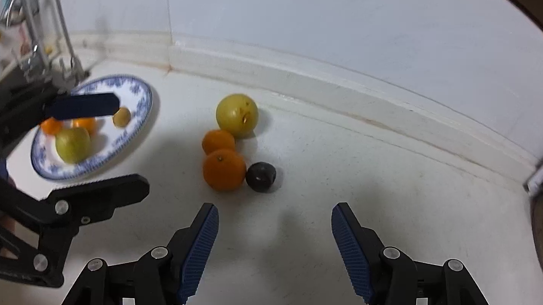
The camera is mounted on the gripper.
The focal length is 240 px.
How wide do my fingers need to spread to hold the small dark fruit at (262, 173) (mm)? ~26 millimeters
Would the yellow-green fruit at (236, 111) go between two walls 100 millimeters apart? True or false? true
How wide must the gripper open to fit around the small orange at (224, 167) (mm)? ~40 millimeters
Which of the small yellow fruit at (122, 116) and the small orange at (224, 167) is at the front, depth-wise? the small orange
